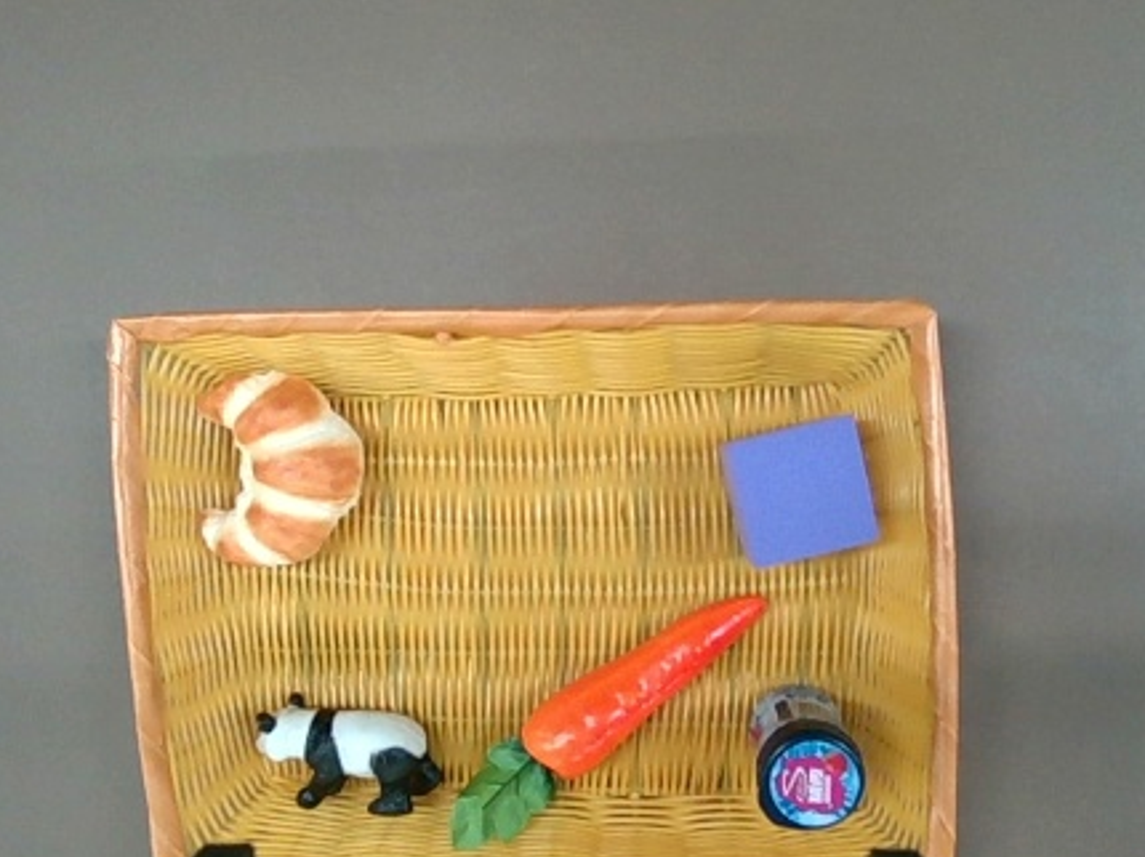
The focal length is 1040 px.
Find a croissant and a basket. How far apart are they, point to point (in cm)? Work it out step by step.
Croissant: at (302, 453), depth ≈ 50.6 cm
Basket: at (539, 522), depth ≈ 55.1 cm
Gap across the image ≈ 11.8 cm
Depth gap = 55.1 − 50.6 = 4.5 cm
Distance = √(gap across the image² + depth gap²) = √(11.8² + 4.5²) = 12.6 cm
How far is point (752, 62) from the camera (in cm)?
53.2
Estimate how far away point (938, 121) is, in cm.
53.0
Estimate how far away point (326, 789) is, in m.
0.54
